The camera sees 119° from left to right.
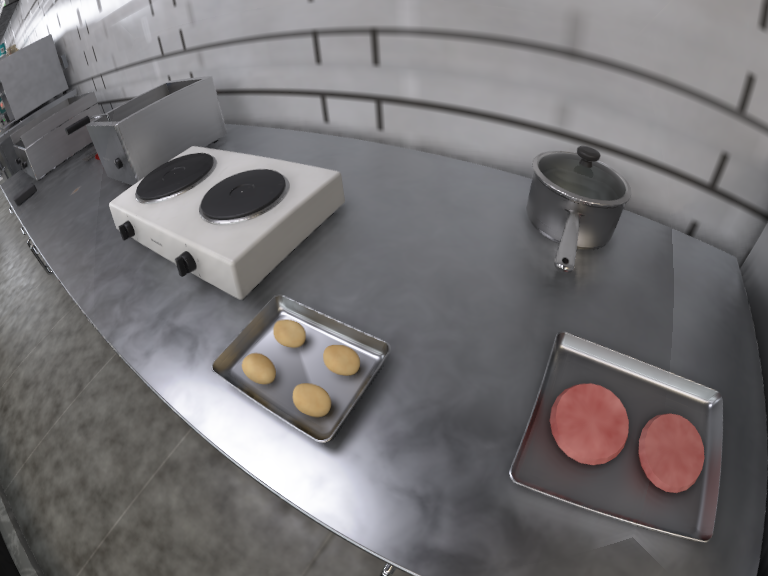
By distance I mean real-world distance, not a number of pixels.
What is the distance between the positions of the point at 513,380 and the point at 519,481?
12.2 centimetres

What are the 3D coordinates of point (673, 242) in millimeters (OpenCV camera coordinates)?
(561, -88, 558)

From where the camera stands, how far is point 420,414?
0.38 m

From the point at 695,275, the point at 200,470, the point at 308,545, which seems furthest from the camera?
the point at 200,470

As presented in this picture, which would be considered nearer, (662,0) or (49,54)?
(662,0)

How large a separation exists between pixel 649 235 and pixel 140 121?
3.768ft

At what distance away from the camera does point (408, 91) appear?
0.73 m

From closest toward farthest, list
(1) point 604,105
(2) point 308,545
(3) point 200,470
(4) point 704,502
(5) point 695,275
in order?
(4) point 704,502
(5) point 695,275
(1) point 604,105
(2) point 308,545
(3) point 200,470

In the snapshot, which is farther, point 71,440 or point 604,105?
point 71,440

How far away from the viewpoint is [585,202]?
482 millimetres

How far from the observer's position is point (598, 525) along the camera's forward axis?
27.3 centimetres

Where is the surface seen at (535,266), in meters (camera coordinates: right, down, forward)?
(0.231, -0.033, 0.529)

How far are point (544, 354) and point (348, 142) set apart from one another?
0.69 metres

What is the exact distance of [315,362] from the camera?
432 mm

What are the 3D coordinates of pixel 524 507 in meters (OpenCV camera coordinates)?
(0.138, 0.216, 0.301)

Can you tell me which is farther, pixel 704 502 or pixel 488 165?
pixel 488 165

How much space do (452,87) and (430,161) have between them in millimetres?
171

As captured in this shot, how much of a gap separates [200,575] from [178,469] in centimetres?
36.5

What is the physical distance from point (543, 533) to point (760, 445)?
0.36 m

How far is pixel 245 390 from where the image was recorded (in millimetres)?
403

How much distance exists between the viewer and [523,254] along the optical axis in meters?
0.55

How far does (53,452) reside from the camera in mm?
967

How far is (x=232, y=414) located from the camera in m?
0.39
